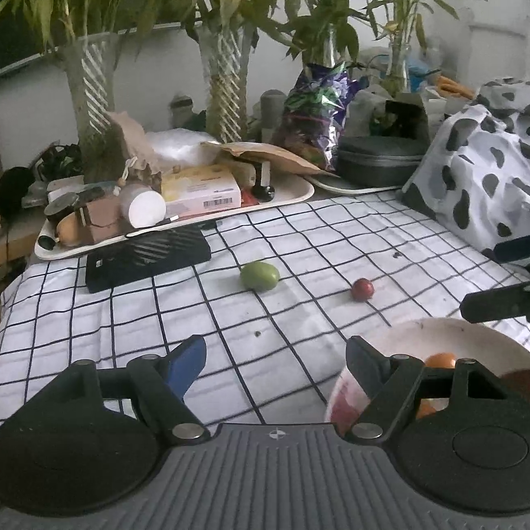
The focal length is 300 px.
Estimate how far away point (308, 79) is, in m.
0.495
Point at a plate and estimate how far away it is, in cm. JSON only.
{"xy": [425, 337], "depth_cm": 21.4}
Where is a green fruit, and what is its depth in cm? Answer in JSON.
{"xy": [257, 274], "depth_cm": 28.0}
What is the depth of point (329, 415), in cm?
15.6
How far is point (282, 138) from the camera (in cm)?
50.3
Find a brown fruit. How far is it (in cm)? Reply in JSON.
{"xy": [361, 289], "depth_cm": 27.6}
